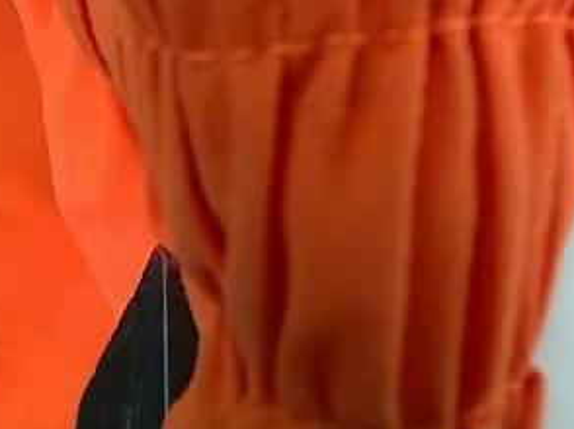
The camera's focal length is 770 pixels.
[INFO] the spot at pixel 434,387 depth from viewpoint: 8.0 centimetres
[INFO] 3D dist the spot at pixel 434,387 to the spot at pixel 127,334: 3.2 centimetres
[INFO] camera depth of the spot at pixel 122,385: 7.6 centimetres
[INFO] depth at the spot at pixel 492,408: 8.3 centimetres
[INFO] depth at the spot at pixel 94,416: 7.4 centimetres
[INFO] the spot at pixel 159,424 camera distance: 7.4 centimetres
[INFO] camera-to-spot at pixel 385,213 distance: 7.8 centimetres
